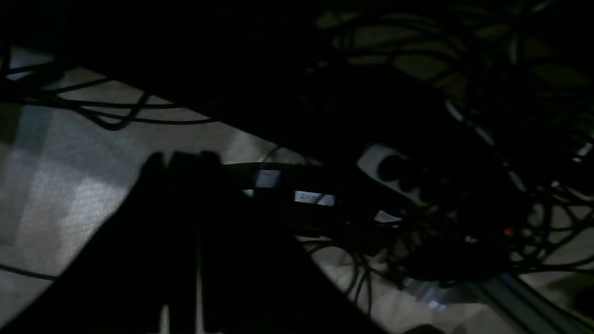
Q: Now find how far the surface at (36, 175) is from the surface at (75, 94). A rough figure will do.
A: Estimated: 0.12 m.
Q: Along the viewing direction, how far away is the surface at (75, 94)? A rough figure will do.
A: Depth: 0.50 m.
Q: Tell me the distance from the viewpoint to the surface at (88, 184). A rough figure will do.
A: Approximately 0.54 m.
Q: Could you estimate how far the surface at (139, 135) is from the camera? A rough figure will do.
A: Approximately 0.55 m.
Q: Say the depth of the surface at (235, 153). A rough figure will do.
A: The camera is 0.61 m from the surface at (235, 153).
